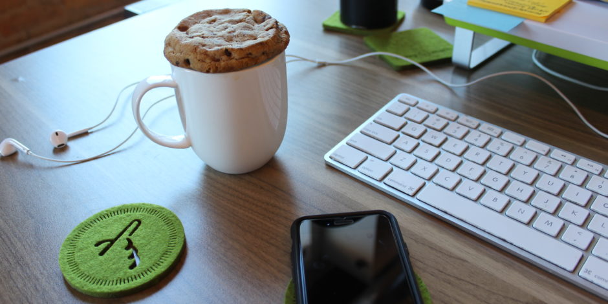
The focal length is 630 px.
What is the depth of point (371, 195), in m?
0.437
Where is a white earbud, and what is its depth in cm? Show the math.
Pixel: (64, 137)
Edge pixels: (50, 141), (90, 128)
Span in pixels = √((90 - 50)² + (141 - 128)²) = 42 px
Physical span ≈ 3.3 cm
Distance from the camera = focal length · physical span / span in pixels = 630 · 3.3 / 42 = 49.5 cm
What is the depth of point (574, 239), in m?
0.387
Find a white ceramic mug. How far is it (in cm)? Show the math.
Pixel: (226, 113)
Edge pixels: (134, 111), (286, 116)
Span in pixels = √((286 - 134)² + (116 - 111)²) = 152 px
Physical span ≈ 10.2 cm
Distance from the camera = focal length · physical span / span in pixels = 630 · 10.2 / 152 = 42.3 cm
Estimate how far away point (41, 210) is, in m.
0.442
